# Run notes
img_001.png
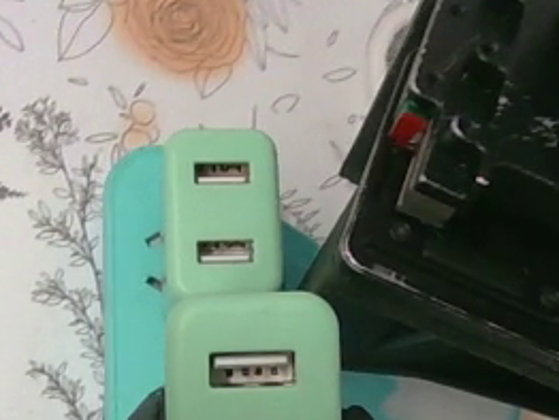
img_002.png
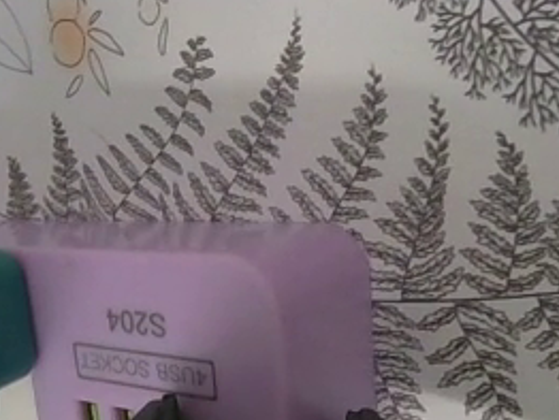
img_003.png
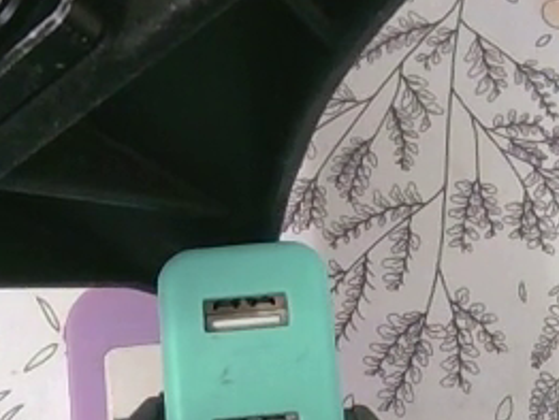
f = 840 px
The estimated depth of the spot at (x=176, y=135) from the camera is 119 millimetres.
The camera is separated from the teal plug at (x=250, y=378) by 119 millimetres.
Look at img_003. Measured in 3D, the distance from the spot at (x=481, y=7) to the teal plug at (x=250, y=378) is 148 millimetres.
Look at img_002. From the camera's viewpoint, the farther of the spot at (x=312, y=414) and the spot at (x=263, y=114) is the spot at (x=263, y=114).
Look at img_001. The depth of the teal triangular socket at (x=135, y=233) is 227 millimetres.
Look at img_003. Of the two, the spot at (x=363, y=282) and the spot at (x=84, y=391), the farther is the spot at (x=363, y=282).
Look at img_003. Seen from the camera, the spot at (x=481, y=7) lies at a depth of 231 millimetres.
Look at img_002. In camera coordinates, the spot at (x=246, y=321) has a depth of 135 millimetres.
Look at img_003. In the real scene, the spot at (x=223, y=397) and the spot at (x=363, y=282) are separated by 91 millimetres, point to point.
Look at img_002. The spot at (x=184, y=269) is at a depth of 140 millimetres.
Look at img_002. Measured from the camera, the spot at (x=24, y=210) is 206 millimetres away.
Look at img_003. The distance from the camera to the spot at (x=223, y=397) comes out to 118 millimetres.
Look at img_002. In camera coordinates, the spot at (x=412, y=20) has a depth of 145 millimetres.
